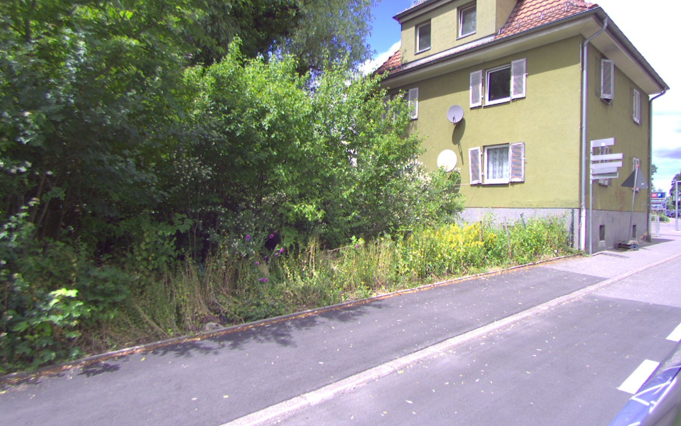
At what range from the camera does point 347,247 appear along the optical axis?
21.7 feet

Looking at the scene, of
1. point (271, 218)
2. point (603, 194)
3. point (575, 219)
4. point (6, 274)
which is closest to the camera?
point (6, 274)

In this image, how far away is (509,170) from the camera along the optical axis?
45.9 ft

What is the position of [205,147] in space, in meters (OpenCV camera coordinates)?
(-2.00, -0.93, 5.74)

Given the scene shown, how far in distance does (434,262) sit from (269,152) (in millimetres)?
3895

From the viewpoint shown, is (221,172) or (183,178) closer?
(183,178)

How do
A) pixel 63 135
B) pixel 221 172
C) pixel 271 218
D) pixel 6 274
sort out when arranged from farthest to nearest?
pixel 271 218 → pixel 221 172 → pixel 63 135 → pixel 6 274

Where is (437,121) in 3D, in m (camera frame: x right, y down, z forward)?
(3.89, -3.53, 15.81)

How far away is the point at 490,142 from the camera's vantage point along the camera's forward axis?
1414 cm

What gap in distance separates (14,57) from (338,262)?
4.81m

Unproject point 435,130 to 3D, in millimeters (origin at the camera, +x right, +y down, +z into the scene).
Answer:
(3801, -3210, 15913)

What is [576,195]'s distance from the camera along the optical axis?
1216 cm

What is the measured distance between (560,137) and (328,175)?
881 cm

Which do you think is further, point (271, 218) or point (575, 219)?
point (575, 219)

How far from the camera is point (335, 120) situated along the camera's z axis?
6.72 meters

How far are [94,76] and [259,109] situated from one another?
314cm

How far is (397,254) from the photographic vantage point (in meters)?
7.30

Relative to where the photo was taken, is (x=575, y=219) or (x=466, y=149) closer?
(x=575, y=219)

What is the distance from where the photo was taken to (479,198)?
14.5 metres

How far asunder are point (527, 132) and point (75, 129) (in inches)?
515

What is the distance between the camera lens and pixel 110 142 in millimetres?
4616

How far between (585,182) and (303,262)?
9.99 m

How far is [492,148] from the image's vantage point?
47.4ft
